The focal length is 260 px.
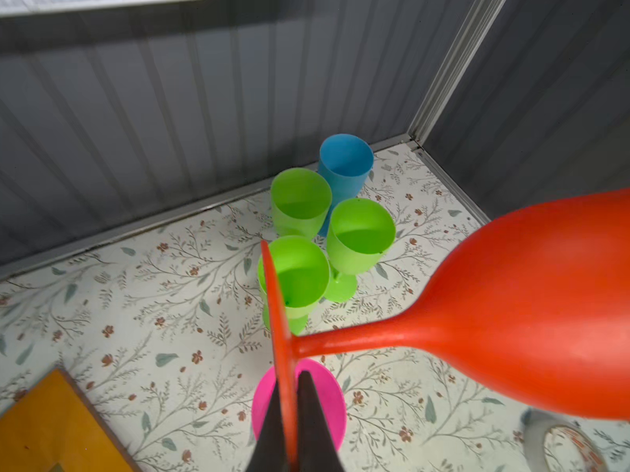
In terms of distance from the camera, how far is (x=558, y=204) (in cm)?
9.6

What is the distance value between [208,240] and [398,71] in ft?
1.626

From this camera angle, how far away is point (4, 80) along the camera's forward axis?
0.852 feet

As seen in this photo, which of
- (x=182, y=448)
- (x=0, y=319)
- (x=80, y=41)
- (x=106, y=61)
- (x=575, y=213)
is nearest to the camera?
(x=575, y=213)

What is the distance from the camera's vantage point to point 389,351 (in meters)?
0.435

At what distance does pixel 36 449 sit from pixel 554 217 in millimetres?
516

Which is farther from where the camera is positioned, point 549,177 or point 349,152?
point 549,177

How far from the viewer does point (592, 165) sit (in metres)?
0.485

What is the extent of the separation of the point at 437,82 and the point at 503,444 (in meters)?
0.655

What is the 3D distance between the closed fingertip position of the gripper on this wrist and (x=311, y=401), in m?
0.019

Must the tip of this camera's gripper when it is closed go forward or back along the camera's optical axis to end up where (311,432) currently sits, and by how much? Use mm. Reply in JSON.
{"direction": "back", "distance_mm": 27}

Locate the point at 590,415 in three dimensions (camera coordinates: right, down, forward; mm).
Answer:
(86, 53, 91)

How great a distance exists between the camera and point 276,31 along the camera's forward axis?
1.222ft

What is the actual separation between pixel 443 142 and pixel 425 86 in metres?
0.141

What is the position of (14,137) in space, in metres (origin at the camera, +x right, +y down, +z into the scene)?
(-0.375, -0.116, 0.299)

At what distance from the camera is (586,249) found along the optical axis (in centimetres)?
8.2

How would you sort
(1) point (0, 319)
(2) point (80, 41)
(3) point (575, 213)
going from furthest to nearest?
1. (1) point (0, 319)
2. (2) point (80, 41)
3. (3) point (575, 213)

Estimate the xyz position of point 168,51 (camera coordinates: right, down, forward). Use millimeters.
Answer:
(-187, -219, 321)

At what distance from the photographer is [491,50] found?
0.555 m

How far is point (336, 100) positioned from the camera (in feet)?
1.744

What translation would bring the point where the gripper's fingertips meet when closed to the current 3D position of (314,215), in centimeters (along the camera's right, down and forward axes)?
(0.6, -8.0, 31.2)

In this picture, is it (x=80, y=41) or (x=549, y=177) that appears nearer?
(x=80, y=41)

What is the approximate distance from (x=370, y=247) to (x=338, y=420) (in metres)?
0.212

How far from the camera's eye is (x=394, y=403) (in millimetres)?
400

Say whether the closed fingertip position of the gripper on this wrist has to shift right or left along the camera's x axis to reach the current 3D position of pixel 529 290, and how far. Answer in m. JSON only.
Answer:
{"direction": "right", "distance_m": 0.072}

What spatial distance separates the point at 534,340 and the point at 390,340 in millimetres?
41
